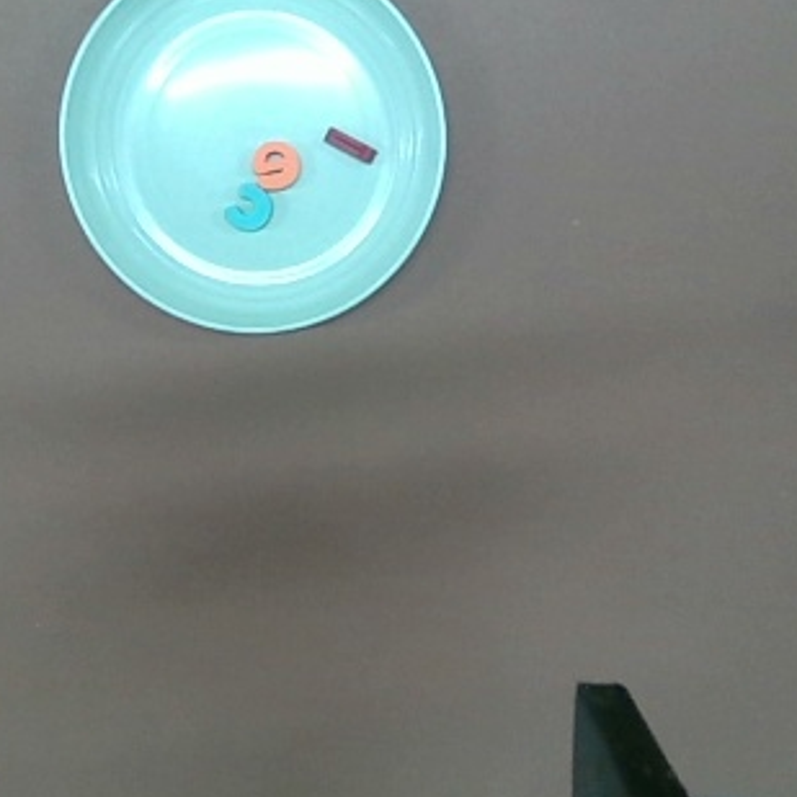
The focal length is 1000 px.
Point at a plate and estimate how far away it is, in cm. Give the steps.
Location: (243, 47)
Edges: (60, 137), (444, 137)
Apparent size = 444 - 60 = 384 px
Real size: about 19.7 cm
Distance from the camera = focal length * real size / apparent size = 1000 * 19.7 / 384 = 51.3 cm
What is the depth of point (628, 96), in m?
0.54
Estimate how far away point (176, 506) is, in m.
0.57
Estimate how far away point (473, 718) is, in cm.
59.9
